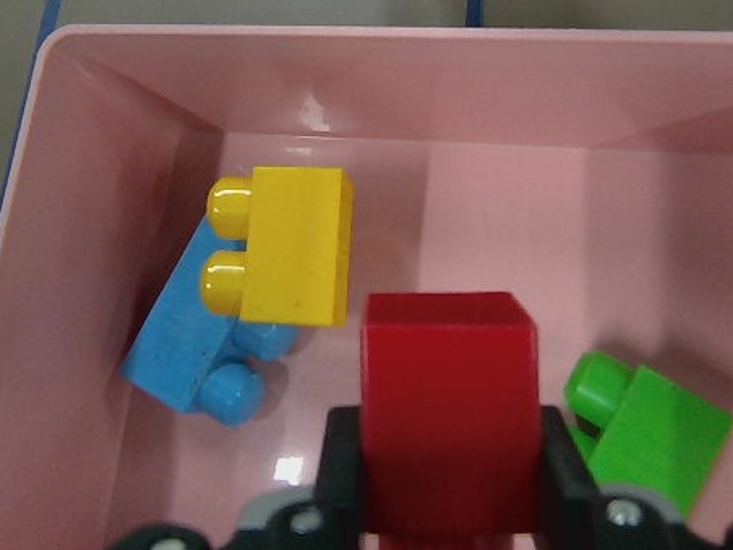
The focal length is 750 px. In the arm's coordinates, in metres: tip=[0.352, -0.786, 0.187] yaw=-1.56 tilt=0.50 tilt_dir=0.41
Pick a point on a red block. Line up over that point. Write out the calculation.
Red block: at (451, 440)
Going straight down, the gripper lands at: (444, 457)
Offset right in the image: about 0.005 m
Offset up in the image: about 0.002 m
Image right, in the arm's axes = (cos(yaw), sin(yaw)) = (cos(-1.56), sin(-1.56)) = (0.011, -1.000)
Image up, in the arm's axes = (-sin(yaw), cos(yaw)) = (1.000, 0.011)
Move = offset right * image right + offset up * image up = 0.005 * (0.011, -1.000) + 0.002 * (1.000, 0.011) = (0.002, -0.005) m
New position = tip + move = (0.352, -0.786) + (0.002, -0.005) = (0.354, -0.791) m
Distance to move = sqrt(0.002^2 + (-0.005)^2) = 0.005 m
Already lined up (within 0.02 m)? 0.005 < 0.02, so yes
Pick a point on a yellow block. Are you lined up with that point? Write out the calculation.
Yellow block: at (292, 211)
Going straight down, the gripper lands at: (444, 457)
Offset right in the image: about -0.074 m
Offset up in the image: about 0.095 m
Image right, in the arm's axes = (cos(yaw), sin(yaw)) = (cos(-1.56), sin(-1.56)) = (0.011, -1.000)
Image up, in the arm's axes = (-sin(yaw), cos(yaw)) = (1.000, 0.011)
Move = offset right * image right + offset up * image up = -0.074 * (0.011, -1.000) + 0.095 * (1.000, 0.011) = (0.094, 0.075) m
New position = tip + move = (0.352, -0.786) + (0.094, 0.075) = (0.446, -0.711) m
Distance to move = sqrt(0.094^2 + 0.075^2) = 0.120 m
Lined up (within 0.02 m)? 0.120 >= 0.02, so no
